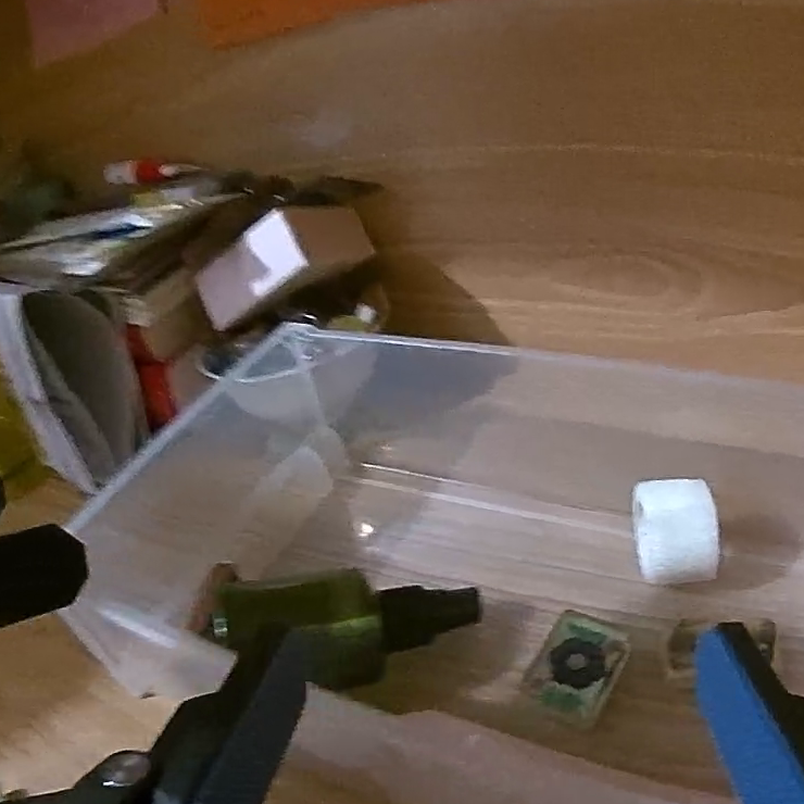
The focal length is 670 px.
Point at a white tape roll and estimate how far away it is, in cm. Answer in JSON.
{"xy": [675, 522], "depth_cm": 22.8}
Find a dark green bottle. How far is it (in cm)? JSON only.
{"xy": [361, 625], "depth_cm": 20.4}
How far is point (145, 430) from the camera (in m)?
0.355
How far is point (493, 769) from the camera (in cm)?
12.9
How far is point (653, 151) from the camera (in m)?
0.286
